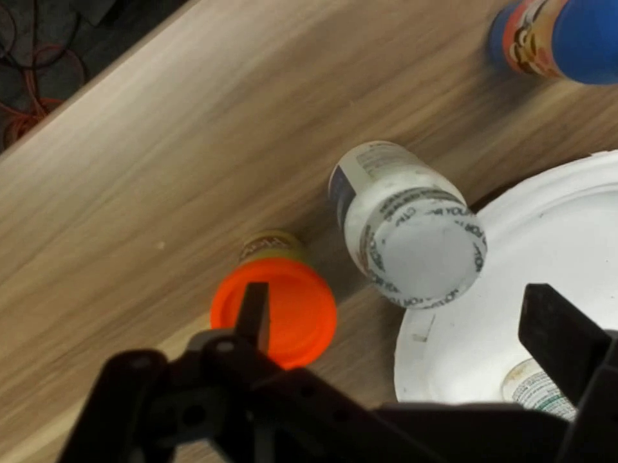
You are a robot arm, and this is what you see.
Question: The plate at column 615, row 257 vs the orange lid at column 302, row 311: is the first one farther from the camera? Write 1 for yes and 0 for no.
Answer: 1

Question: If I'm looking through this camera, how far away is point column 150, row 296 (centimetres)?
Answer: 24.2 centimetres

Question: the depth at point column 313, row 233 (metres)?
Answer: 0.236 metres

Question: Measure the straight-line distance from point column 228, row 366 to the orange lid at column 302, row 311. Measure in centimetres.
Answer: 8.2 centimetres

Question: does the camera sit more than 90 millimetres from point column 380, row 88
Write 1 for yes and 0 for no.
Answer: 1

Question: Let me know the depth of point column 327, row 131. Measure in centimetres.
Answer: 21.9 centimetres

